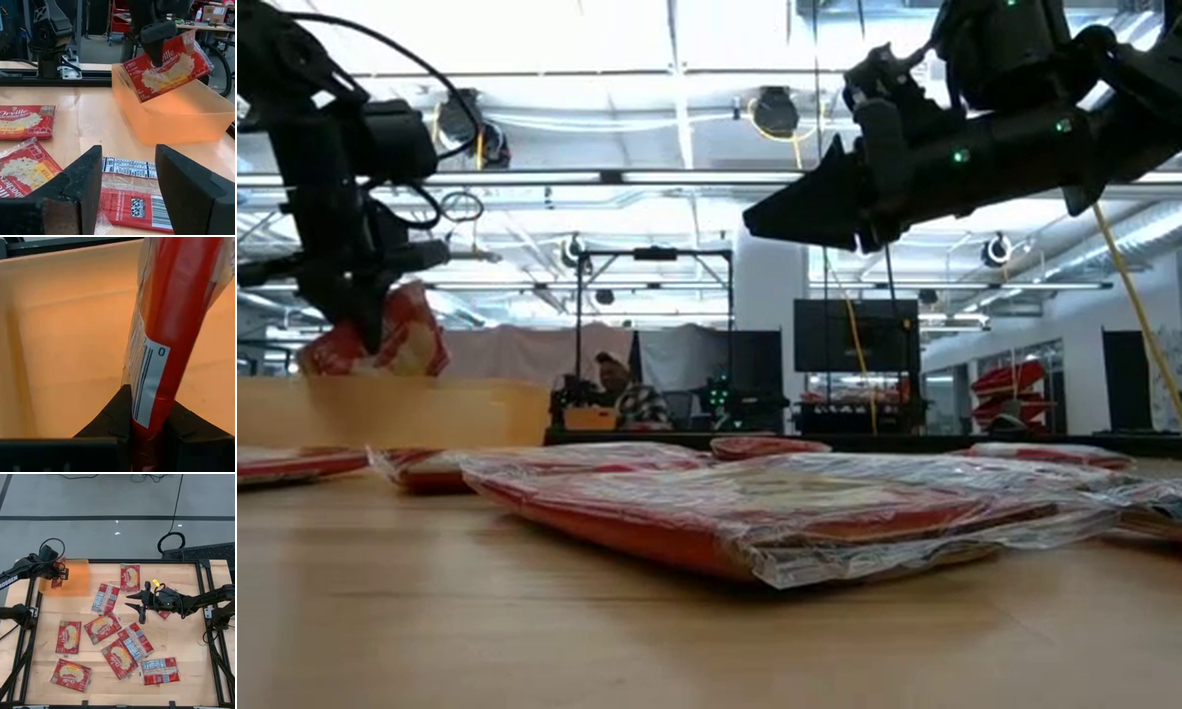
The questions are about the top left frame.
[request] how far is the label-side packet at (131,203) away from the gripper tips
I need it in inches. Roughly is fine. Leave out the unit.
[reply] 7
